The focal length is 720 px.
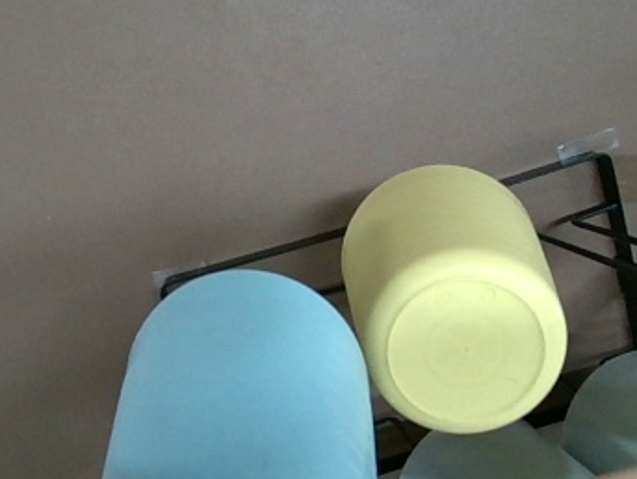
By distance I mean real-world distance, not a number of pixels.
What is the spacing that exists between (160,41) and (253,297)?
20.0cm

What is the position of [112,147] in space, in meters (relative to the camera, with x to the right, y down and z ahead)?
(-0.098, -0.044, 0.339)

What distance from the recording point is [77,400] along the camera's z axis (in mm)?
358

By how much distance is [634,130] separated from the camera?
14.44 inches

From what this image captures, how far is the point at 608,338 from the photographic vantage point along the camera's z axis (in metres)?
0.386

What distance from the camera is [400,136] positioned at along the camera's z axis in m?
0.354

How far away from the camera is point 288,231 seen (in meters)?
0.356

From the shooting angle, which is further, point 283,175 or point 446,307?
point 283,175

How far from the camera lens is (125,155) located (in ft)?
1.115

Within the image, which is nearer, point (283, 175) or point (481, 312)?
point (481, 312)

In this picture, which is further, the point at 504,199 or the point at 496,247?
the point at 504,199

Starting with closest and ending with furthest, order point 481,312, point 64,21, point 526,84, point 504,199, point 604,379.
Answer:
point 481,312 → point 504,199 → point 604,379 → point 64,21 → point 526,84

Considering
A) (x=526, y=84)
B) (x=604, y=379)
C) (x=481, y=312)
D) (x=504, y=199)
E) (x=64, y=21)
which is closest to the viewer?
(x=481, y=312)

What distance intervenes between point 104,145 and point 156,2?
7.0cm

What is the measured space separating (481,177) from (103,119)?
0.179 metres

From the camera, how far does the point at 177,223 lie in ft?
1.143

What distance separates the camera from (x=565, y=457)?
27.0cm

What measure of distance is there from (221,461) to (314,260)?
23.5 centimetres

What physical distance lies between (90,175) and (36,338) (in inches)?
3.42

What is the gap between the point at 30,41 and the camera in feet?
1.069

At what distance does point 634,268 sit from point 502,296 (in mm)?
149

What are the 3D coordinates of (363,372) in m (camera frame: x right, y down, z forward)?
(0.011, 0.033, 0.180)

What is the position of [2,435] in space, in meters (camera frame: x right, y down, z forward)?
(-0.162, 0.100, 0.357)
